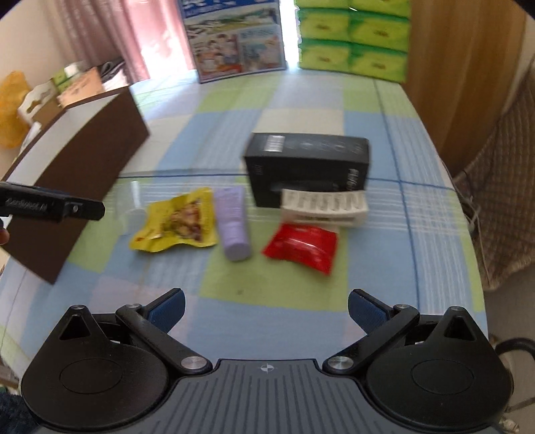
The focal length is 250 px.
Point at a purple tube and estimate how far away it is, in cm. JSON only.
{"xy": [232, 221], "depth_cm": 26.0}
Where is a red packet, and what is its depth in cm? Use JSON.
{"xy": [301, 247], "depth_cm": 23.1}
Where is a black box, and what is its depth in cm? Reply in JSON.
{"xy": [306, 164], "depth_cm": 23.2}
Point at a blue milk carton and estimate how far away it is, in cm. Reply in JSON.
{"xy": [233, 43], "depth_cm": 45.2}
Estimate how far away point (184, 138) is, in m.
0.404
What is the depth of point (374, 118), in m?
0.374
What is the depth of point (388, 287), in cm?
22.4
